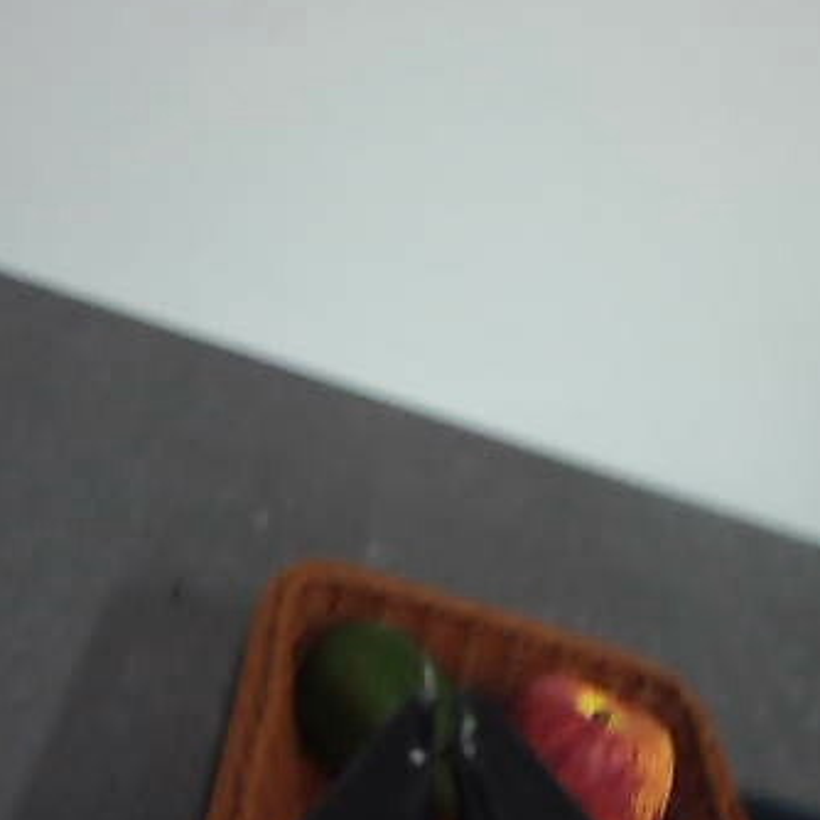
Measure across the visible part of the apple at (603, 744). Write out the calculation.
Real size ≈ 6.5 cm
Opposite edges: (546, 675), (662, 815)
Size in pixels = sqrt((662 - 546)^2 + (815 - 675)^2) = 182 px
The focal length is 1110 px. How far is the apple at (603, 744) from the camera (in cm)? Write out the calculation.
Distance = focal length * real size / size in pixels = 1110 * 6.5 / 182 = 39.6 cm
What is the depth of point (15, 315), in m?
0.69
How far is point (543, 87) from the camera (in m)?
0.68
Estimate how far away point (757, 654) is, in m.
0.67
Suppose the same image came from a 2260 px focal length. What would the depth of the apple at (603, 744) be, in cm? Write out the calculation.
Distance = focal length * real size / size in pixels = 2260 * 6.5 / 182 = 80.7 cm
